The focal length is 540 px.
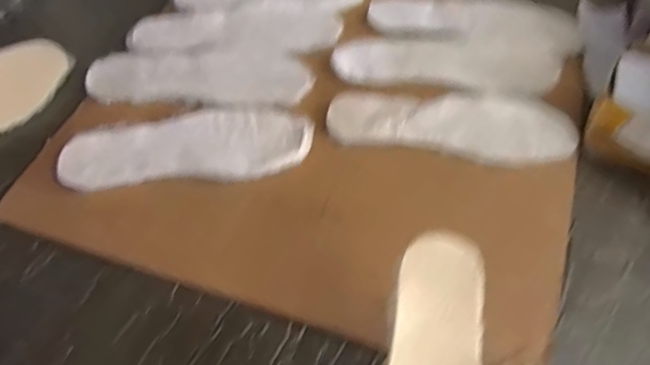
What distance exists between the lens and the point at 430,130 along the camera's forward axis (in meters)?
0.64

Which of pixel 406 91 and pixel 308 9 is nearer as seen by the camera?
pixel 406 91

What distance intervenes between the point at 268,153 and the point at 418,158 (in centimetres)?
17.1

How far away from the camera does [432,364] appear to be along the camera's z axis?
0.41 m

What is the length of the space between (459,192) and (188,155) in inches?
12.18

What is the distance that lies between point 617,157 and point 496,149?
0.14 m

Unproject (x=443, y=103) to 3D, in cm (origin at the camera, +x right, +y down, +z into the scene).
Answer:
(14.4, -9.6, 66.2)

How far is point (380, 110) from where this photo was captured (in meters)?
0.66

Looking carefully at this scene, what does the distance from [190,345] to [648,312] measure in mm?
439

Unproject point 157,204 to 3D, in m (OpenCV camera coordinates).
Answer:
(-0.186, 0.024, 0.604)

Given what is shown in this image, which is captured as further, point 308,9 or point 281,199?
point 308,9

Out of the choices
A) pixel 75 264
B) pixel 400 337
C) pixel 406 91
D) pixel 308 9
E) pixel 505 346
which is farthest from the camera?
pixel 308 9

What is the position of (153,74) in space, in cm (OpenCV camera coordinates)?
(-22.6, -14.3, 71.8)

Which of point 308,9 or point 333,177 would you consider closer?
point 333,177

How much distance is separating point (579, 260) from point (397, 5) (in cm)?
42.2

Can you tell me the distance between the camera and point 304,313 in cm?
55.8

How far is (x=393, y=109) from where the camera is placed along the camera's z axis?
26.07 inches

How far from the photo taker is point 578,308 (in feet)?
1.74

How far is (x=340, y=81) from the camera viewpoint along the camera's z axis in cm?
69.0

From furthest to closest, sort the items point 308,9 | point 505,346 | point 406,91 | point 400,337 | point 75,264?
point 308,9 > point 406,91 > point 75,264 > point 505,346 > point 400,337

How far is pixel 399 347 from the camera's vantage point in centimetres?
41.7

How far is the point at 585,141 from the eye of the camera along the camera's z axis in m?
0.62

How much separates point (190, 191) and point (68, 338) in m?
0.19
